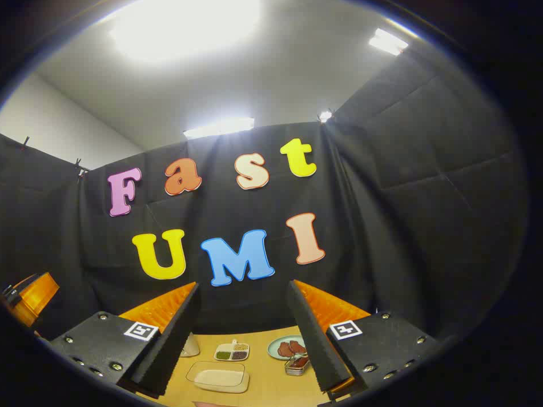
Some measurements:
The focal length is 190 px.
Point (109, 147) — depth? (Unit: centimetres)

201.4 centimetres

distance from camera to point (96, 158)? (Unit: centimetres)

176.1 centimetres

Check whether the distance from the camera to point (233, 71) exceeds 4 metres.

nope

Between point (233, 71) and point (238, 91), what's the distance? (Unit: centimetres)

45.3 centimetres

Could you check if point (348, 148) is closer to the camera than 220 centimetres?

yep

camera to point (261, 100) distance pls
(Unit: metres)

2.533 metres

